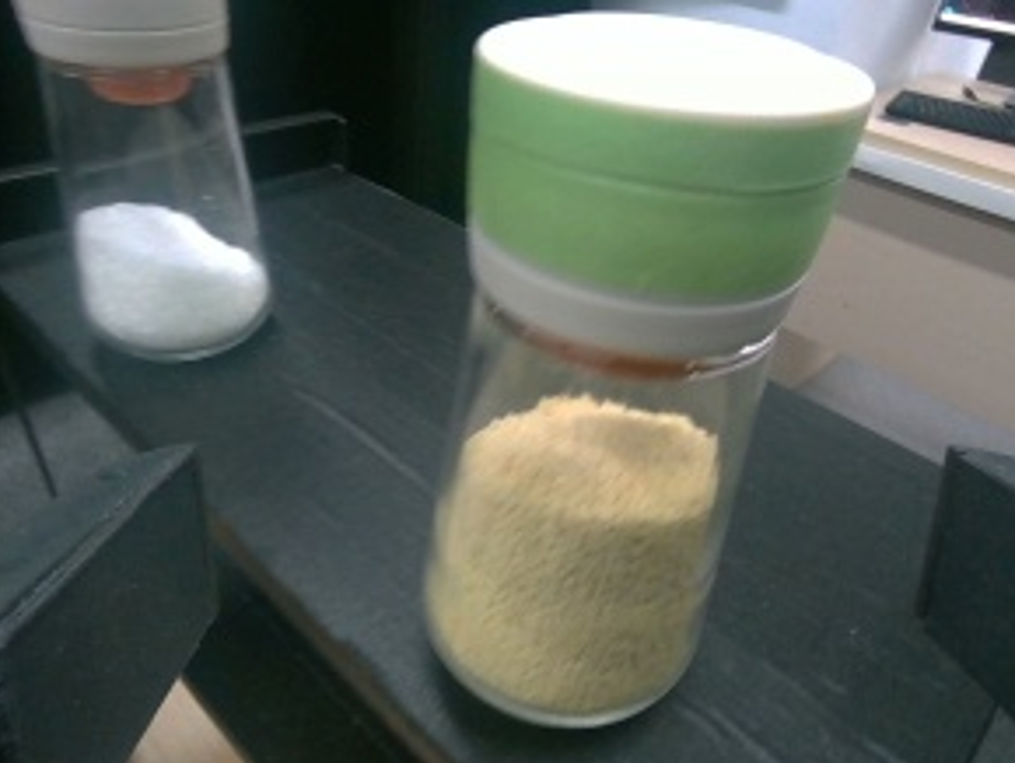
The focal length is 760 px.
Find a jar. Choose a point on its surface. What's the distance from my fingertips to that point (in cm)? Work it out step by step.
Where the fingertips would meet: pixel (555, 464), depth ~ 11.2 cm
Jar: pixel (134, 75), depth ~ 23.6 cm
Ahead = object depth - fingertip depth = 23.6 - 11.2 = 12.4 cm
Right of the fingertips ~ -12.1 cm
Down from the fingertips ~ -11.4 cm
Straight-line distance = sqrt(ahead**2 + right**2 + down**2) = sqrt(12.4**2 + (-12.1)**2 + (-11.4)**2) = 20.7 cm
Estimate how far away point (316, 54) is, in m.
1.435
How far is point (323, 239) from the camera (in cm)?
38.5
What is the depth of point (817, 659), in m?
0.217
